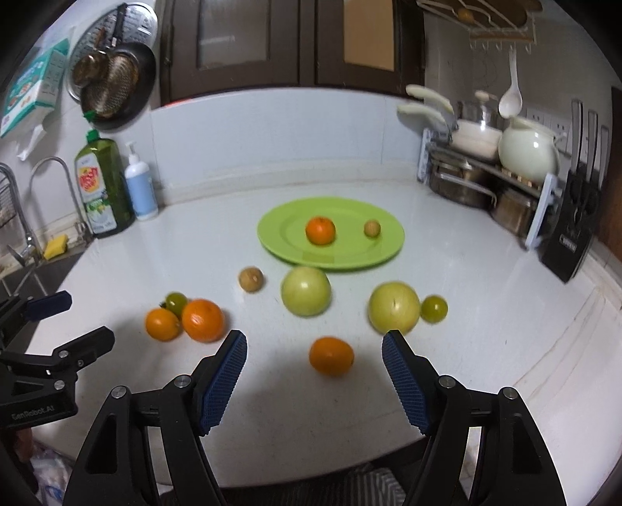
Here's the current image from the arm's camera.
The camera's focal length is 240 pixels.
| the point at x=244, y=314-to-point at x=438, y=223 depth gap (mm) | 181 |
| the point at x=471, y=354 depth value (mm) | 189 |
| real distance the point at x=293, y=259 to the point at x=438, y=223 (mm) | 310 |
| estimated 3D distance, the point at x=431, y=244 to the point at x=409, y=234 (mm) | 43 |
